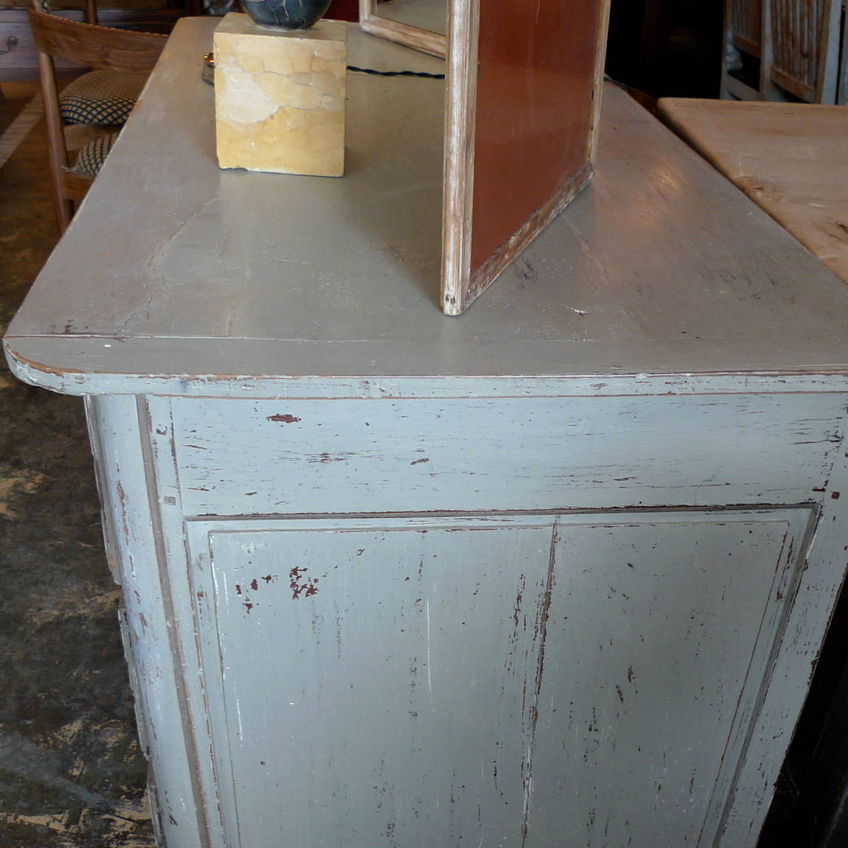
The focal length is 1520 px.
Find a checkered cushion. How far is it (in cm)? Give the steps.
Position in the image: (101, 96)
Opposite edges: (60, 109), (146, 82)
Size in pixels = sqrt((146 - 60)**2 + (109 - 82)**2) = 90 px
Physical size ~ 21.5 cm
Distance = focal length * physical size / size in pixels = 1520 * 21.5 / 90 = 363.1 cm
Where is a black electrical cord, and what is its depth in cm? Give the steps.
Position in the image: (398, 72)
Opposite edges: (348, 69), (444, 76)
Size in pixels = sqrt((444 - 348)**2 + (76 - 69)**2) = 96 px
Physical size ~ 15.3 cm
Distance = focal length * physical size / size in pixels = 1520 * 15.3 / 96 = 242.2 cm
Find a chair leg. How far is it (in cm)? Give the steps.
Position in the image: (54, 139)
Opposite edges: (45, 54), (64, 231)
Size in pixels = sqrt((64 - 45)**2 + (231 - 54)**2) = 178 px
Physical size ~ 40.9 cm
Distance = focal length * physical size / size in pixels = 1520 * 40.9 / 178 = 349.3 cm
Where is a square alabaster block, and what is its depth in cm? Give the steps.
Position in the image: (281, 97)
Opposite edges: (266, 29), (295, 173)
Size in pixels = sqrt((295 - 266)**2 + (173 - 29)**2) = 147 px
Physical size ~ 18.2 cm
Distance = focal length * physical size / size in pixels = 1520 * 18.2 / 147 = 188.2 cm
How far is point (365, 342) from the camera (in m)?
1.582
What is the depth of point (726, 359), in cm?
159.8
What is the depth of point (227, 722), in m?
1.791
